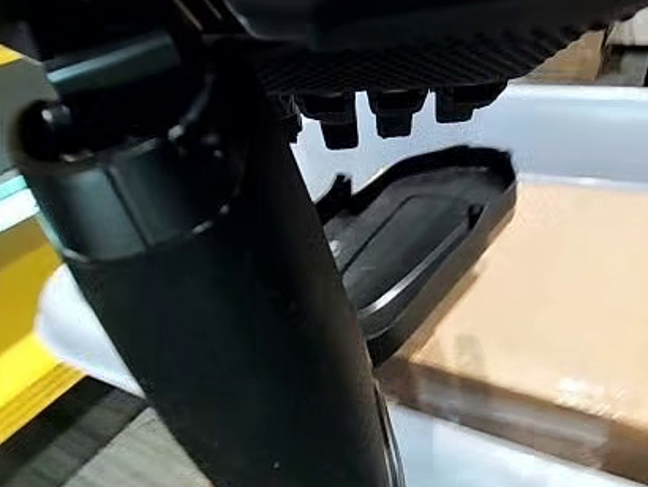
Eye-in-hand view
Tell me if the spot at [639, 441] is nearer to the camera than 9 centimeters. Reply YES or NO.
NO
Could you estimate how far the spot at [495, 353] is from the camera?
29.0 centimeters
is the camera less than 80 centimeters away from the spot at [372, 214]
Reply YES or NO.
YES
What distance is the spot at [296, 193] from the camera at?
6.6 centimeters
depth from camera for the spot at [323, 237]
7.3 centimeters
What distance separates the spot at [459, 358] from the camera?
29.2 centimeters
